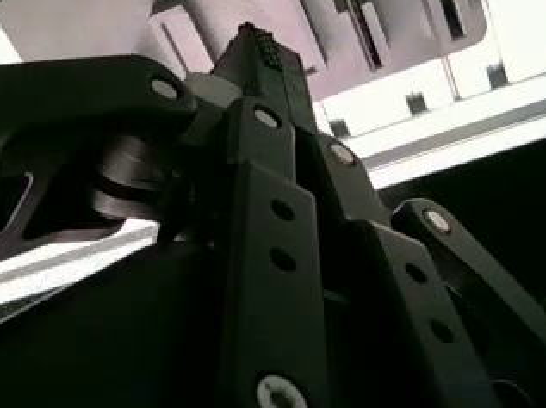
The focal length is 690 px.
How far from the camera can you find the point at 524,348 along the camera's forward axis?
0.361 feet

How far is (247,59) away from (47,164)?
0.066 metres

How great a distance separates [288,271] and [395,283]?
0.016 metres

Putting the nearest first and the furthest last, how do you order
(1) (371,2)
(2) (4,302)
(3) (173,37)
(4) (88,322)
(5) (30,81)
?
1. (4) (88,322)
2. (5) (30,81)
3. (1) (371,2)
4. (3) (173,37)
5. (2) (4,302)

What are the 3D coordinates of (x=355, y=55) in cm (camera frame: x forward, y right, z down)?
(29.4, 3.5, -6.4)

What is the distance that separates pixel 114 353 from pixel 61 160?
0.040m

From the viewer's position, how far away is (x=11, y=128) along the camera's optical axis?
8.8 centimetres

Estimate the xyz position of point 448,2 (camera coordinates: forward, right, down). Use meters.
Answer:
(0.287, 0.074, -0.085)

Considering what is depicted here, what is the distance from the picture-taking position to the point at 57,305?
0.075 m

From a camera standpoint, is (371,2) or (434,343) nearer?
(434,343)

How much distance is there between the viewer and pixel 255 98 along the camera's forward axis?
0.127 meters

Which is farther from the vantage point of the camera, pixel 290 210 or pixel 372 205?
pixel 372 205

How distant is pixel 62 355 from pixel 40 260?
352 mm

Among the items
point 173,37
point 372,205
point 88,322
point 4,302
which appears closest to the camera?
point 88,322

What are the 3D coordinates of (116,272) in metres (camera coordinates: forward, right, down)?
(0.082, -0.019, 0.008)

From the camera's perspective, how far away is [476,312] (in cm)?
11.6

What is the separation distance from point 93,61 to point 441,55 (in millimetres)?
238

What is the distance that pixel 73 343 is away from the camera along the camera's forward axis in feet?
0.233

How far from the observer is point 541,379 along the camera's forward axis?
0.107 metres

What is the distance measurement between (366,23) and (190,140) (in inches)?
7.40

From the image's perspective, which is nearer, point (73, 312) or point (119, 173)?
point (73, 312)

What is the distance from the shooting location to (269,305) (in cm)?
8.0

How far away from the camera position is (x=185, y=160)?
11.6 cm
